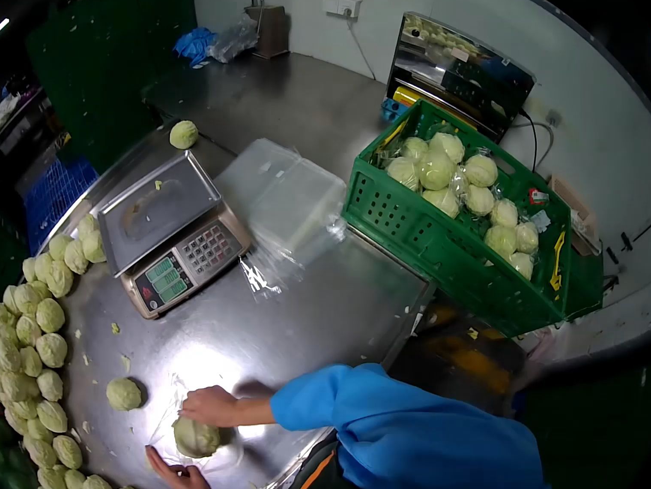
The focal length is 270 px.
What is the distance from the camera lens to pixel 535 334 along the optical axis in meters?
1.222

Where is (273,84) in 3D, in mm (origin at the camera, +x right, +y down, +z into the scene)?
(-298, -934, 1319)

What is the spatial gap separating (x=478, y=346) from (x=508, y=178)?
1148 mm

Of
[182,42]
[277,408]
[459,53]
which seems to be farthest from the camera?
[182,42]

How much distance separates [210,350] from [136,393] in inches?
9.14

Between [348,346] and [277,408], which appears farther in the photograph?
[348,346]

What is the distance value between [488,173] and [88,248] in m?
1.181

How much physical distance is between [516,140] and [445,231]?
65.1cm

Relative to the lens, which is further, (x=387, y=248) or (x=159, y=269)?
(x=387, y=248)

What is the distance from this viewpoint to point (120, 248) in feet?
1.670

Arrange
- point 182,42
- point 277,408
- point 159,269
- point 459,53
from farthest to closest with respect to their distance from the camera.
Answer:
point 182,42 → point 459,53 → point 159,269 → point 277,408

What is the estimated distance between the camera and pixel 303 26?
42.61 inches

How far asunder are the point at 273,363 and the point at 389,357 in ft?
0.841

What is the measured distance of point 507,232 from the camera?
2.052 feet

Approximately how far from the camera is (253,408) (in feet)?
1.148

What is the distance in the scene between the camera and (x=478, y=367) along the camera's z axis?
1314 mm

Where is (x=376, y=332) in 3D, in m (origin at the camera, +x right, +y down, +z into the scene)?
(0.120, 0.204, 0.585)

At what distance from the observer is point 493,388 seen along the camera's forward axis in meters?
1.286

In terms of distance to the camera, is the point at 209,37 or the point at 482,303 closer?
the point at 482,303

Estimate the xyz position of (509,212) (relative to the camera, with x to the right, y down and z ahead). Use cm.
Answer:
(58.3, -9.8, 68.2)

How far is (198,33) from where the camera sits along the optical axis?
46.81 inches

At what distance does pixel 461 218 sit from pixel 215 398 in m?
0.798

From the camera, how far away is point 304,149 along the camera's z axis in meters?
1.411
